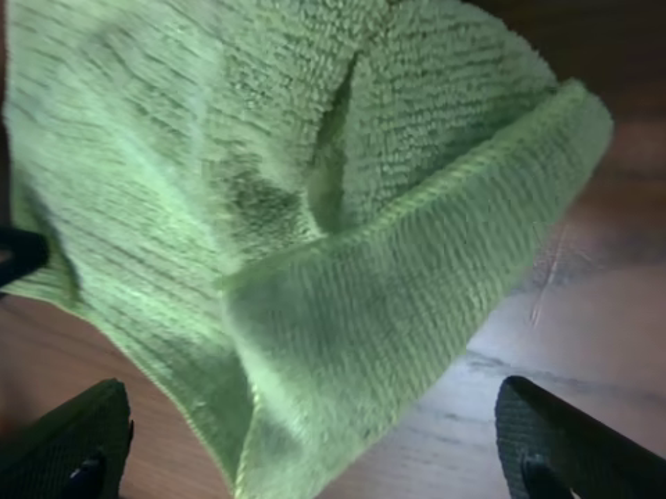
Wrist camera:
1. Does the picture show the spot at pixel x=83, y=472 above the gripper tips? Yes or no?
no
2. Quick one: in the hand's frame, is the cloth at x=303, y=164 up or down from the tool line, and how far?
up by 4.3 cm
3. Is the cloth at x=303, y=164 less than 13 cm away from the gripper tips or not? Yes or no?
yes
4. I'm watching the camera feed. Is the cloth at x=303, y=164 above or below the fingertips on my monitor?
above
